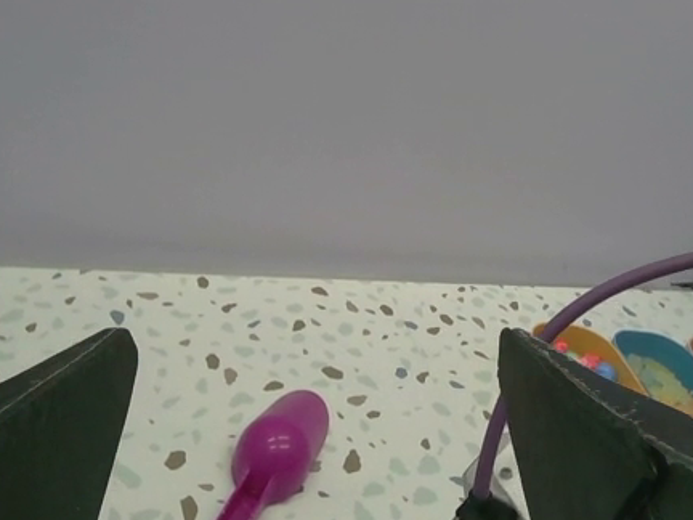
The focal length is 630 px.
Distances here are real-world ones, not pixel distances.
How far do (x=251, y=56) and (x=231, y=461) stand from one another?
362 millimetres

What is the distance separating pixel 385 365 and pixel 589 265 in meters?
0.41

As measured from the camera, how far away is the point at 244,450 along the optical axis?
46.5cm

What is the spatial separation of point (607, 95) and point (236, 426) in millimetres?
553

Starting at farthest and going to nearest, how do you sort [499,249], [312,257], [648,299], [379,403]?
[648,299] → [499,249] → [312,257] → [379,403]

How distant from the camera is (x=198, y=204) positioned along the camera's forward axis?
2.180 feet

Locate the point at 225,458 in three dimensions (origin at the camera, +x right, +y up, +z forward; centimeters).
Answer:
(-9.4, -15.4, 49.1)

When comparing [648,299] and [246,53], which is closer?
[246,53]

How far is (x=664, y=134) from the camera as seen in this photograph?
0.78 metres

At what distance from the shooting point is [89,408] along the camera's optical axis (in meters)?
0.12

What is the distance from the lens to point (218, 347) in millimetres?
590

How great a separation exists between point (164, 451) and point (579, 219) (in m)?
0.60

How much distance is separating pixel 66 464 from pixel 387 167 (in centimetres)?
61.3

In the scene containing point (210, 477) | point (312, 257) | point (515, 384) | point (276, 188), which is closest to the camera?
point (515, 384)

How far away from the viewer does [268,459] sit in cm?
45.5

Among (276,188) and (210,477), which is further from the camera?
(276,188)

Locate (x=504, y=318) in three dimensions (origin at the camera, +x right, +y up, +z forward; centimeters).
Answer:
(18.8, -6.9, 74.7)

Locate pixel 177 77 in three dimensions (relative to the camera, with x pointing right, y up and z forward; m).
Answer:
(-0.159, 0.171, 0.580)

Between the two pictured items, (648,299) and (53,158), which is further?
(648,299)

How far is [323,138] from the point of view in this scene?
657 millimetres

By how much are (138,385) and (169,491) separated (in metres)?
0.11

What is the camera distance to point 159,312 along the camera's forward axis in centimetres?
61.1

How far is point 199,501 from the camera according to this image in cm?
45.4
